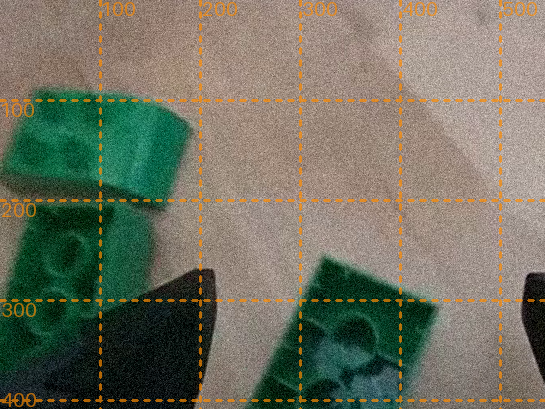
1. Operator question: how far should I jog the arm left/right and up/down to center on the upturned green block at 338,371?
0.8 cm left / 2.5 cm down
